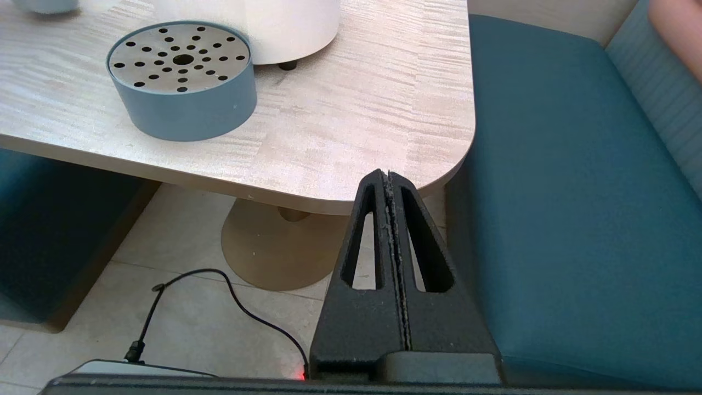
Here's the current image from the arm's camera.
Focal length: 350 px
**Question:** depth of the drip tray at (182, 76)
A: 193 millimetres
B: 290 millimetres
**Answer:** B

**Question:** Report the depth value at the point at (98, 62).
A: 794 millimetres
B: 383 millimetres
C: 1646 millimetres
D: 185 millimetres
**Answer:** B

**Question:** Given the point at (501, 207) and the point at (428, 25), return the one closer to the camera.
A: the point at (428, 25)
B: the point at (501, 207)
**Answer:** A

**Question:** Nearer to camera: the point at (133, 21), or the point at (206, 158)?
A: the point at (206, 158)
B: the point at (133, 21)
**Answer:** A

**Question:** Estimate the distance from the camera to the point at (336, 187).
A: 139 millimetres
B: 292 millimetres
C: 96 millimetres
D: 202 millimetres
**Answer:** B

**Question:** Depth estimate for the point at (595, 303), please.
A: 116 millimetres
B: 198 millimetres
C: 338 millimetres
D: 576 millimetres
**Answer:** D

